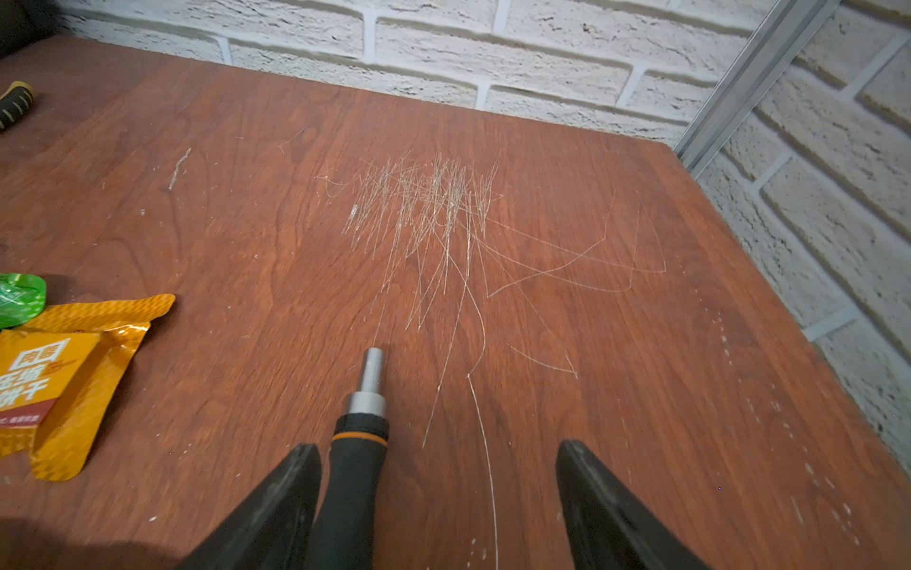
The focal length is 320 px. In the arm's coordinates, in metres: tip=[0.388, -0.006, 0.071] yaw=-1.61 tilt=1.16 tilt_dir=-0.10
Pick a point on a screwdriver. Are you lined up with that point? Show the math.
Screwdriver: pixel (357, 469)
Going straight down, the gripper lands at: (428, 496)
Error right in the picture ≈ -0.029 m
Error up in the picture ≈ 0.004 m
Picture right, in the arm's axes = (cos(yaw), sin(yaw)) = (cos(-1.61), sin(-1.61)) = (-0.039, -0.999)
Picture up, in the arm's axes = (-sin(yaw), cos(yaw)) = (0.999, -0.039)
Move = error right * picture right + error up * picture up = -0.029 * (-0.039, -0.999) + 0.004 * (0.999, -0.039) = (0.005, 0.029) m
New position = tip + move = (0.388, -0.006) + (0.005, 0.029) = (0.393, 0.023) m
Distance to move = sqrt(0.005^2 + 0.029^2) = 0.029 m
Lined up (within 0.02 m)? 0.029 >= 0.02, so no
